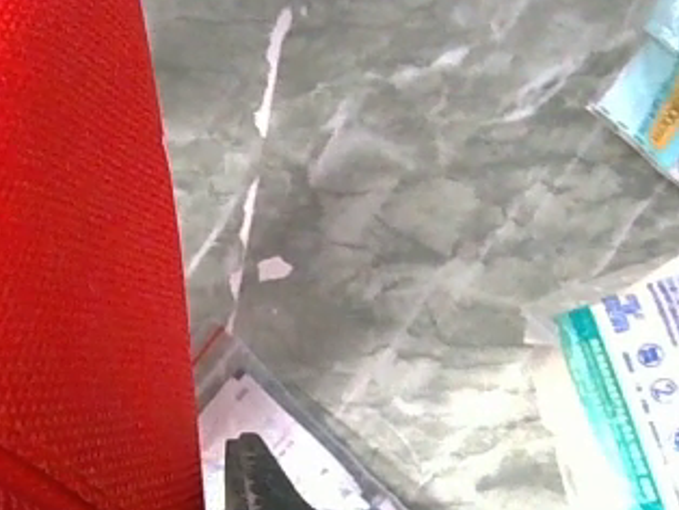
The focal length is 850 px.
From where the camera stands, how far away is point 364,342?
0.220 m

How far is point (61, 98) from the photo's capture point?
103 millimetres

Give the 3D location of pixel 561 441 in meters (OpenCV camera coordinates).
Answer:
(0.052, 0.044, 0.205)

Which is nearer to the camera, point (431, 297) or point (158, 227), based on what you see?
point (158, 227)

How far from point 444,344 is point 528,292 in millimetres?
24

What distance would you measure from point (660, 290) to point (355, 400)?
7.6 cm

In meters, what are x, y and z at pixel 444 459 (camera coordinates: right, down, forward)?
(0.027, 0.053, 0.221)

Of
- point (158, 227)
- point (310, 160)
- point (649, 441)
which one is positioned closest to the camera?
point (158, 227)

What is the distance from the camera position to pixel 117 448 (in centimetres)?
9.1

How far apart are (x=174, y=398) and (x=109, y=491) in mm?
25

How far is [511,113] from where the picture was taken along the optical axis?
0.690 feet

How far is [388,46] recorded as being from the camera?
8.34 inches

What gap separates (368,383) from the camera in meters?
0.221

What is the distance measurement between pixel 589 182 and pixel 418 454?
0.258 ft

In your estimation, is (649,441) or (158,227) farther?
(649,441)

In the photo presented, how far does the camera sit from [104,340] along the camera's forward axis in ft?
0.317

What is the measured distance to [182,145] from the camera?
0.220m

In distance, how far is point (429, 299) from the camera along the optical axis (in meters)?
0.217

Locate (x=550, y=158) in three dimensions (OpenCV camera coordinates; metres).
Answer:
(0.049, -0.022, 0.211)

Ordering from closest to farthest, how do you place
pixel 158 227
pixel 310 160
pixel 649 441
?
pixel 158 227 < pixel 649 441 < pixel 310 160

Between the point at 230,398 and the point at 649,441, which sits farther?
the point at 230,398
